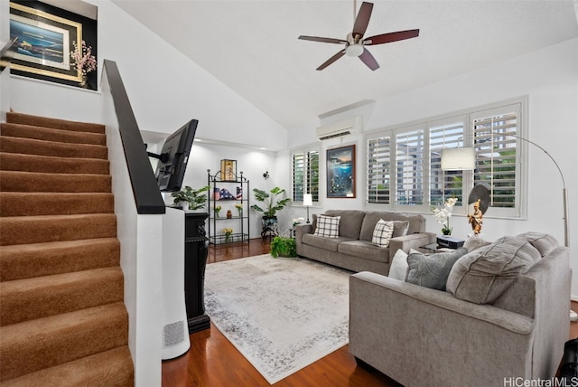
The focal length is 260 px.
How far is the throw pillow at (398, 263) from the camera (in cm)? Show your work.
Edges: (402, 249), (395, 279)
Real span ≈ 22.4 cm
Span in pixels = √((402 - 395)² + (279 - 249)²) = 31 px
Depth = focal length × real span / span in pixels = 260 × 22.4 / 31 = 187.9 cm
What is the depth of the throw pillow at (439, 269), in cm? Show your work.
Edges: (408, 253), (466, 253)
Real span ≈ 36.6 cm
Span in pixels = 466 - 408 = 58 px
Depth = focal length × real span / span in pixels = 260 × 36.6 / 58 = 164.1 cm
